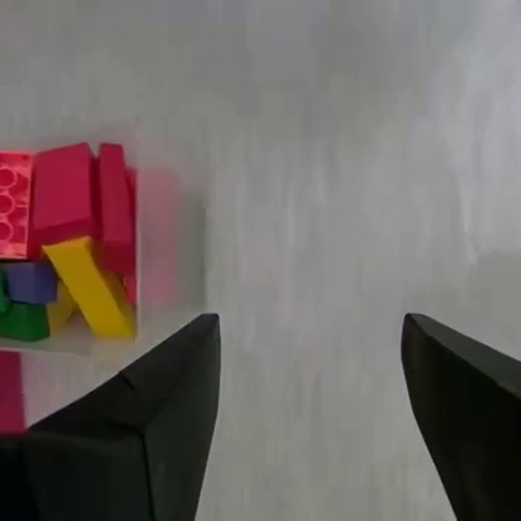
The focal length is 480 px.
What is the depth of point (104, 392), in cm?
6.9
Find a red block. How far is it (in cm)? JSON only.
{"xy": [62, 178], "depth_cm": 26.0}
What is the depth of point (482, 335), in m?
0.227
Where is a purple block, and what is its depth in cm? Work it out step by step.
Position in the image: (31, 275)
Edges: (30, 262), (30, 303)
Span in the image = 303 - 262 = 41 px
True span ~ 2.4 cm
Distance = focal length * true span / span in the image = 480 * 2.4 / 41 = 28.1 cm
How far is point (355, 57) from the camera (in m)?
0.262
